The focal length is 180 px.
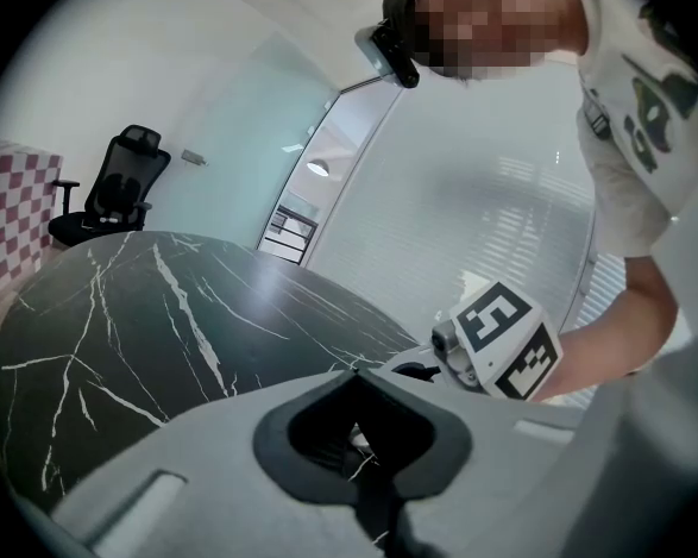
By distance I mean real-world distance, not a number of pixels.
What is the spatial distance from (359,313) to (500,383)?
0.450m

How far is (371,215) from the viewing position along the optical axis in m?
0.838

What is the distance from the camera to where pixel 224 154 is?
1.141 meters

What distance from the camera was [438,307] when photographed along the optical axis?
577mm

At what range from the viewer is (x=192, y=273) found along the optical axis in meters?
0.276

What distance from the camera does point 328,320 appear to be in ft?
1.264

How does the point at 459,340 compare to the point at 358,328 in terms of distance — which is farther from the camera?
the point at 358,328

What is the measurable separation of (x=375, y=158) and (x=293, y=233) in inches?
51.83

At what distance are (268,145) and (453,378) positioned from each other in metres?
1.928

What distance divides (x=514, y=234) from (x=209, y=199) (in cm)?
193.7

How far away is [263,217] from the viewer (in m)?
1.610

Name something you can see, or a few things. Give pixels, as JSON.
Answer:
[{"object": "black office chair", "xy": [119, 186]}, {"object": "red checkered panel", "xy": [12, 209]}]

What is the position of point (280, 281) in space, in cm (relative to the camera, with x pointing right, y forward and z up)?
(-18.5, 46.7, -0.6)

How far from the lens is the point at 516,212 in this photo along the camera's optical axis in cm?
45.9

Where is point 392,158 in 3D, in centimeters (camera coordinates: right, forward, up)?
(22.3, 82.6, 62.8)

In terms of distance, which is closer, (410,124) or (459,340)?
(459,340)

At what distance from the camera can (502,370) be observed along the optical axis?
0.083 metres

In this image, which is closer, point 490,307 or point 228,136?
point 490,307
